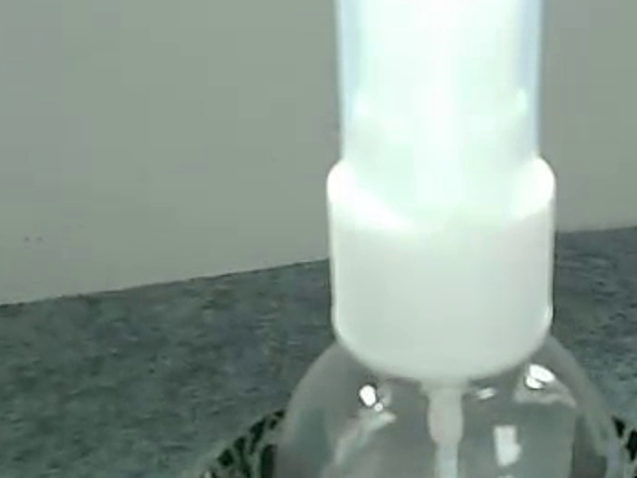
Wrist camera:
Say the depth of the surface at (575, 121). approx. 31.6 cm
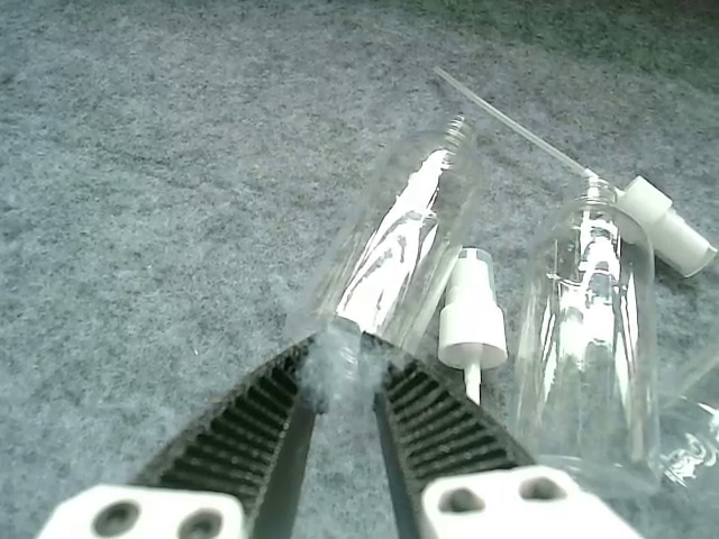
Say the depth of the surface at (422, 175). approx. 17.0 cm
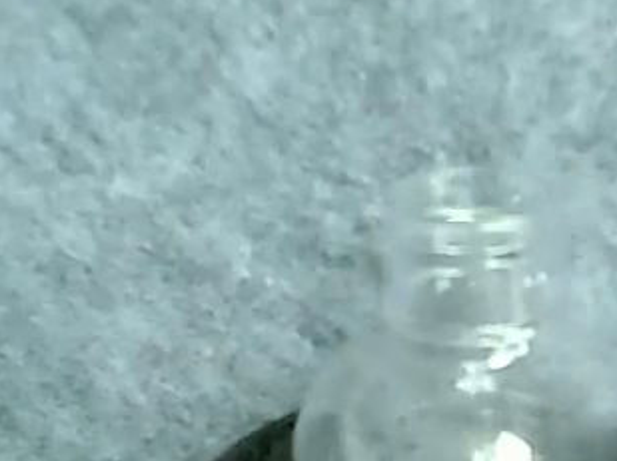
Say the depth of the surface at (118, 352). approx. 12.4 cm
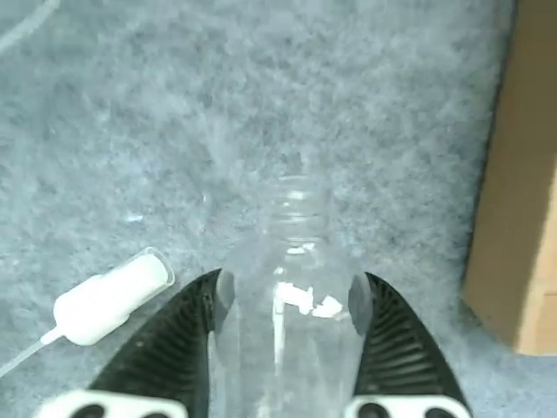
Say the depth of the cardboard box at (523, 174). approx. 12.8 cm
